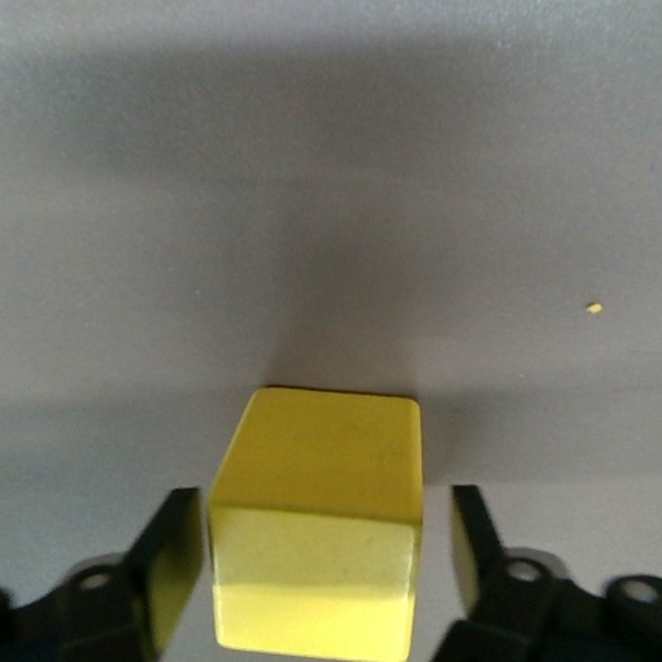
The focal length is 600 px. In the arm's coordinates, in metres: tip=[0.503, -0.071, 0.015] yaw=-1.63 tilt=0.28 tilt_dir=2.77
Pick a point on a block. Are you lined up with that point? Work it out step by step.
Block: pixel (315, 538)
Spot straight below the gripper: (325, 510)
Gap right in the picture: about 0.001 m
Gap up in the picture: about 0.014 m (measured in the arm's xy plane; from this camera angle, the point appears below the landing spot)
Picture right, in the arm's axes = (cos(yaw), sin(yaw)) = (cos(-1.63), sin(-1.63)) = (-0.059, -0.998)
Picture up, in the arm's axes = (-sin(yaw), cos(yaw)) = (0.998, -0.059)
Move = gap right * picture right + gap up * picture up = 0.001 * (-0.059, -0.998) + 0.014 * (0.998, -0.059) = (0.014, -0.002) m
New position = tip + move = (0.503, -0.071) + (0.014, -0.002) = (0.517, -0.073) m
Length of the move = sqrt(0.014^2 + (-0.002)^2) = 0.014 m
Lined up (within 0.02 m)? 0.014 < 0.02, so yes
